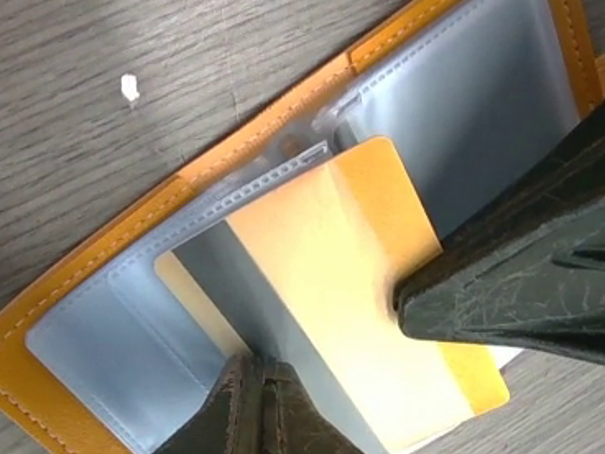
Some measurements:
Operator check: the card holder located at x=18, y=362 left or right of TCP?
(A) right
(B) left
B
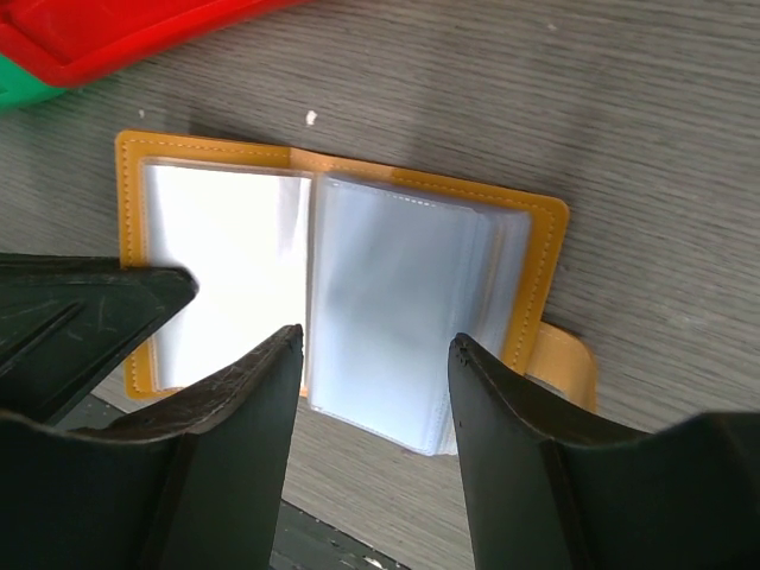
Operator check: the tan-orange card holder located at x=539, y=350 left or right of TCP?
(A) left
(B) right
B
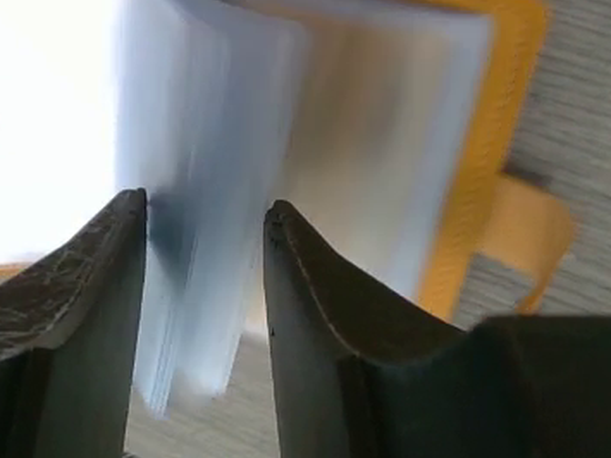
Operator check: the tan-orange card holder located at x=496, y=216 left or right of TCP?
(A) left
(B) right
B
